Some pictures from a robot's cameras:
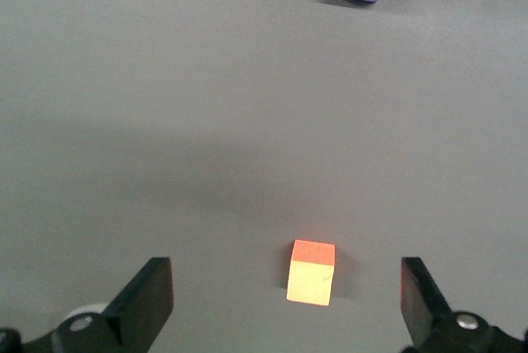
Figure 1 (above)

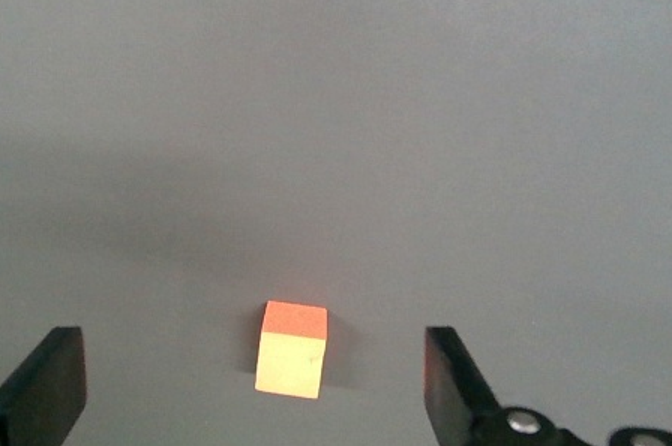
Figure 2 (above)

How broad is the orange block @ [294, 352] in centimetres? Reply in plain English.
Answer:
The orange block @ [294, 352] measures 6.1 cm across.
